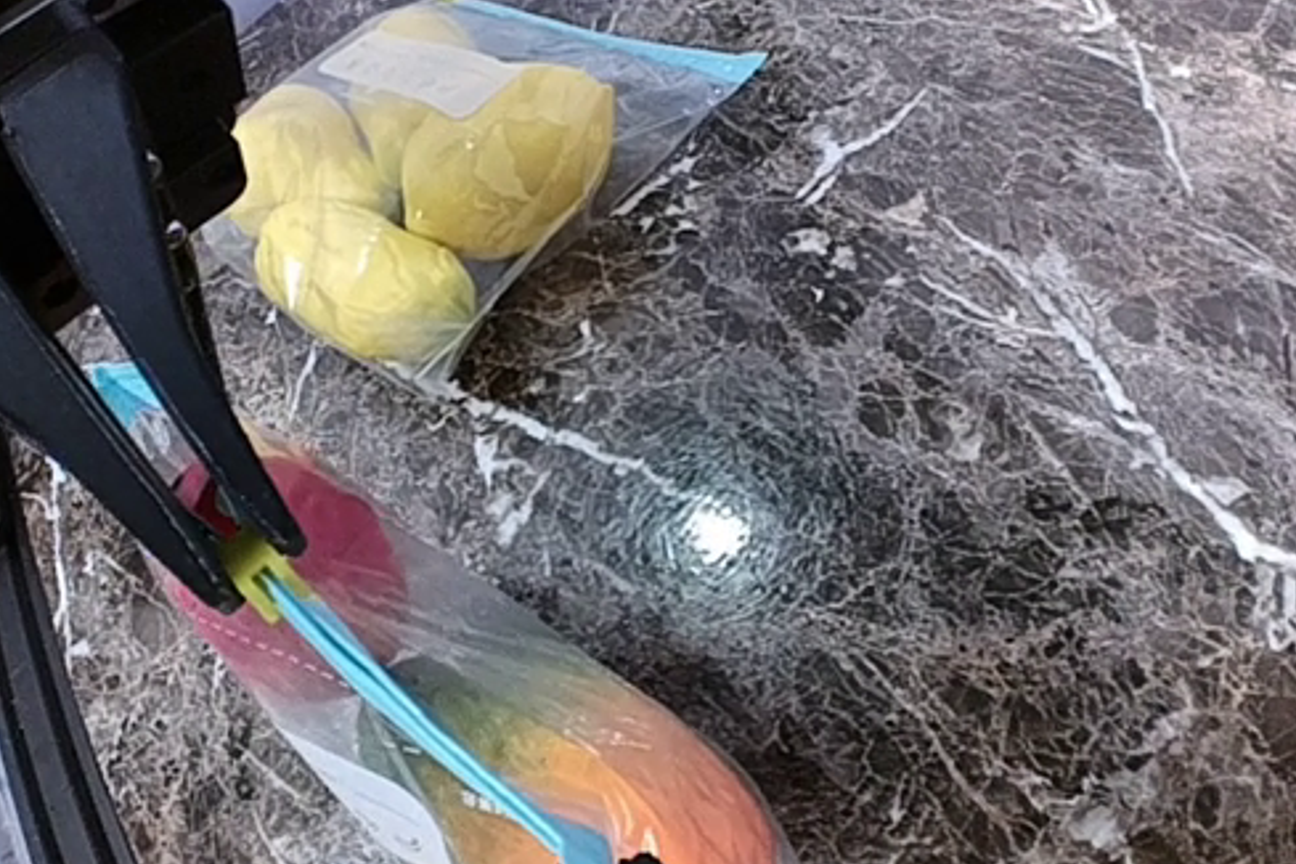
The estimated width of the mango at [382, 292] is 4.4 centimetres.
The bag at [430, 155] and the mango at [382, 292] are 5.8 centimetres apart.
